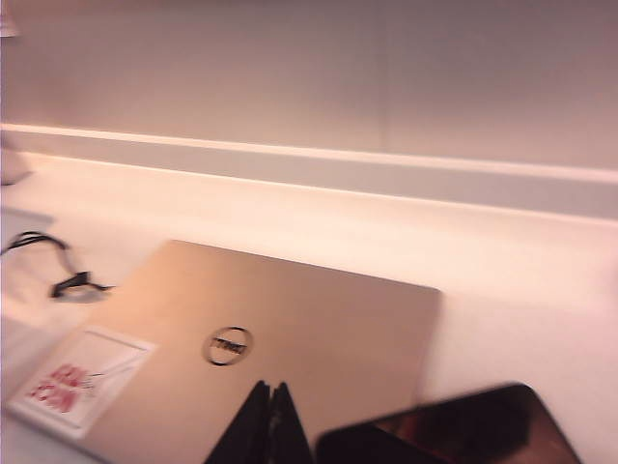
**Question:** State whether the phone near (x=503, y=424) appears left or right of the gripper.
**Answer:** Right

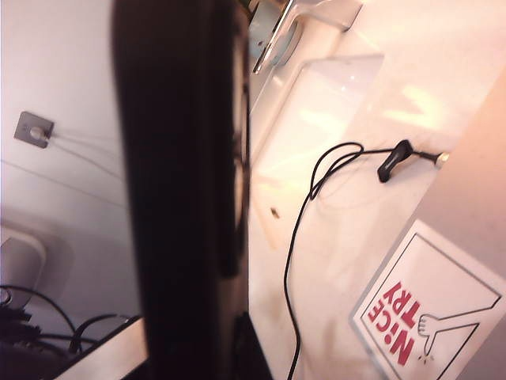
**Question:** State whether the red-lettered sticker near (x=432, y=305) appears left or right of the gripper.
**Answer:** Right

